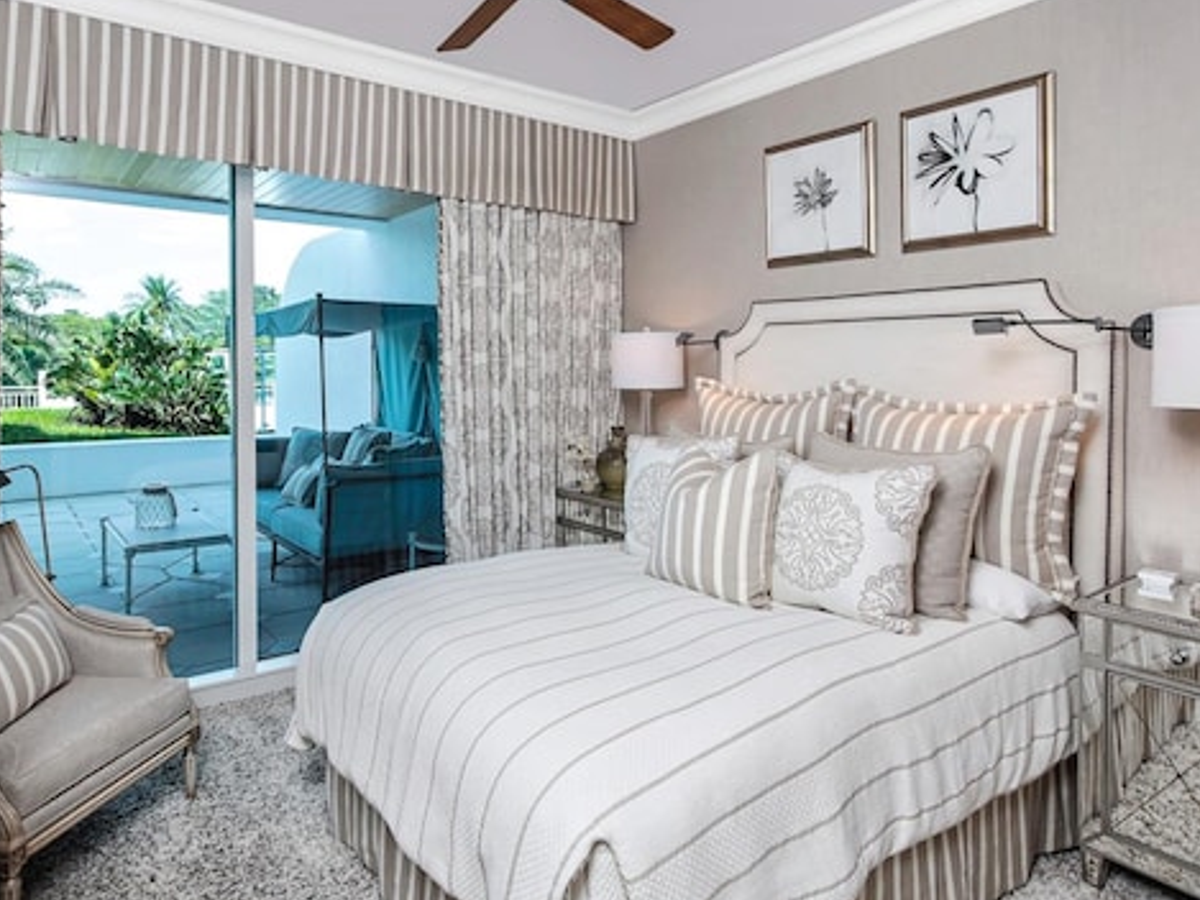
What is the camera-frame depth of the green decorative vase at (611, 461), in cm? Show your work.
Edge pixels: (614, 425), (612, 498)
True size parallel to the image plane: about 35.7 cm
Apparent size = sqrt((614 - 612)^2 + (498 - 425)^2) = 73 px
Focal length: about 800 px
Depth = focal length * true size / apparent size = 800 * 35.7 / 73 = 391.2 cm
